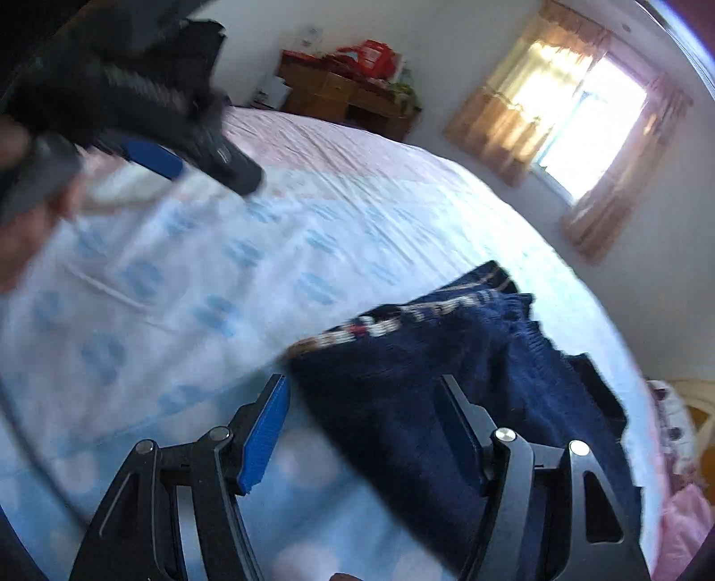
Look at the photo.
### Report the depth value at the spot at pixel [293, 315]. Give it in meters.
Approximately 0.160 meters

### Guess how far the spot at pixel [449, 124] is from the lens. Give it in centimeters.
Approximately 182.9 centimeters

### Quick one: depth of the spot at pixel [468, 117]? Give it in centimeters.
Approximately 171.1 centimeters

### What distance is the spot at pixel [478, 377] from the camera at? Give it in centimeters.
Approximately 16.6 centimeters

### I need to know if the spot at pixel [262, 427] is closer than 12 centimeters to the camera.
Yes

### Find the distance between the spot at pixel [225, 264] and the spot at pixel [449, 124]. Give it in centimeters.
Approximately 238.8 centimeters

